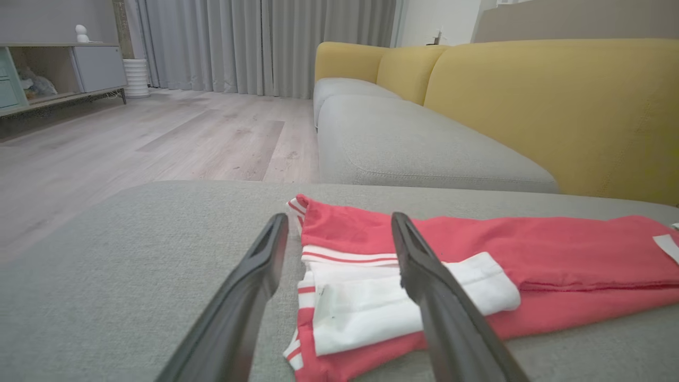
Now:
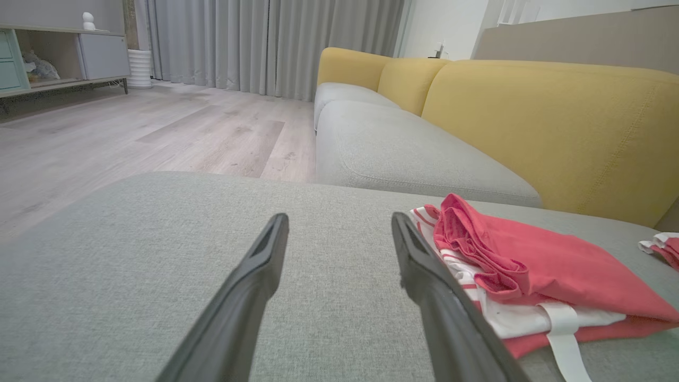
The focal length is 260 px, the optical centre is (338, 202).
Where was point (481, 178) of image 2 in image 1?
[493, 165]
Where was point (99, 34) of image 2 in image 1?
[93, 46]
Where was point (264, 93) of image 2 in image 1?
[262, 94]
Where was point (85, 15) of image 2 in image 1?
[78, 27]
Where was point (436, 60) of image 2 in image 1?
[435, 47]
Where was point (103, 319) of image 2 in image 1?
[95, 355]
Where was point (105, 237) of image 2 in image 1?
[98, 258]
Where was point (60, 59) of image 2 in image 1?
[56, 73]
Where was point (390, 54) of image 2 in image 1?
[387, 44]
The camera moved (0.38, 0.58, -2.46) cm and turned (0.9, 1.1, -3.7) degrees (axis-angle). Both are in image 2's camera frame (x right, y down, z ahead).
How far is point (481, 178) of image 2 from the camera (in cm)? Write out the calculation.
Same point in image 1: (493, 165)
Lens distortion: small
With the camera's turn undone = (493, 165) rotated by (-0.9, -1.1, 3.7) degrees = (488, 179)
Disparity in x = 488 - 481 = 7 px, too small to triangulate
Depth ≈ 64.4 cm
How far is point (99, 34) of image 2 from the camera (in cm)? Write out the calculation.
Same point in image 1: (93, 46)
Lens distortion: too large to triangulate
Depth ≈ 181.6 cm
